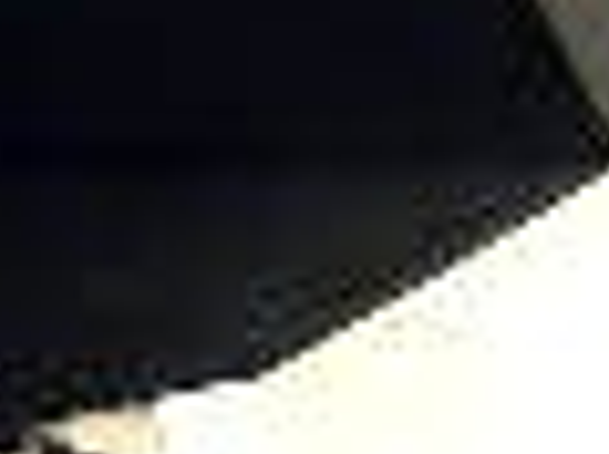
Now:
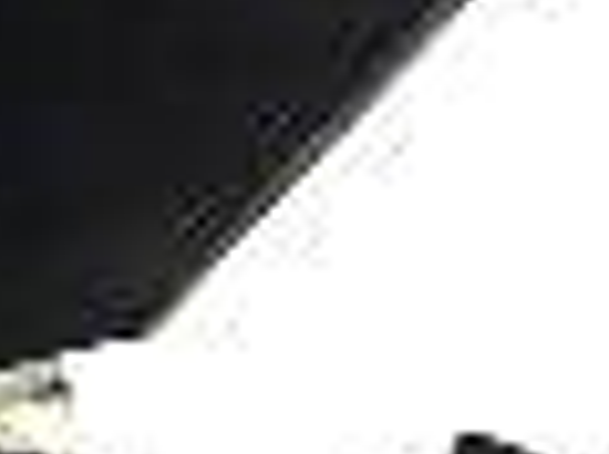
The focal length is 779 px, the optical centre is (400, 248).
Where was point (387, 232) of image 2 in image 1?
[490, 340]
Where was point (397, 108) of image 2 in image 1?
[512, 250]
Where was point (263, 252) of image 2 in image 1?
[375, 335]
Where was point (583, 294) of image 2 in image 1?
out of view
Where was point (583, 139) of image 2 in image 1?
out of view
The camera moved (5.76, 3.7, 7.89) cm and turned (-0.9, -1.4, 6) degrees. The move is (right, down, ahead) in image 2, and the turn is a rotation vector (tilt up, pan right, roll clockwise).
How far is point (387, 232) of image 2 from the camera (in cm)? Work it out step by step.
In image 1: (490, 340)
Lens distortion: small
Corrected for the turn = (490, 340) rotated by (0.9, 1.4, -6) degrees = (518, 317)
Disparity in x = 518 - 387 = 131 px
Pixels from centre = 518 - 400 = 118 px
Depth = (focal length * move right - pixels from centre * move ahead) / disparity = (779 * 5.76 - 118 * 7.89) / 131 = (4487.04 - 931.02) / 131 = 3556.02 / 131 = 27.1 cm
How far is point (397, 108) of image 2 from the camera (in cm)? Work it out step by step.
In image 1: (512, 250)
Lens distortion: small
Corrected for the turn = (512, 250) rotated by (0.9, 1.4, -6) degrees = (530, 225)
Disparity in x = 530 - 397 = 133 px
Pixels from centre = 530 - 400 = 130 px
Depth = (focal length * move right - pixels from centre * move ahead) / disparity = (779 * 5.76 - 130 * 7.89) / 133 = (4487.04 - 1025.7) / 133 = 3461.34 / 133 = 26.0 cm
